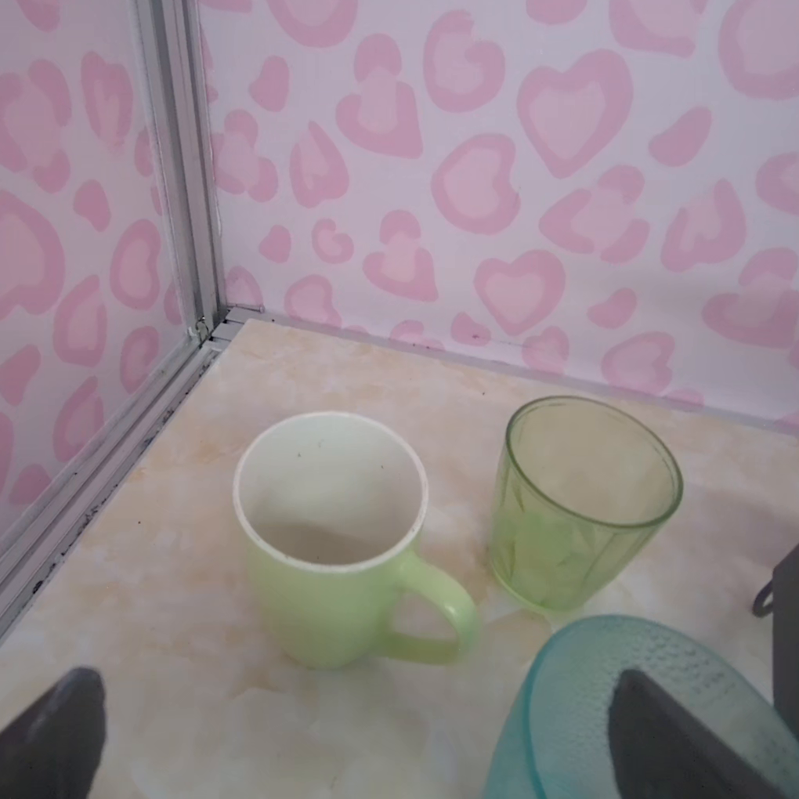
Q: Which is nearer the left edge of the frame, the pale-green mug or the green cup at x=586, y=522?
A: the pale-green mug
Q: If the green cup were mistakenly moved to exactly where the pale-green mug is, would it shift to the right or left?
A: left
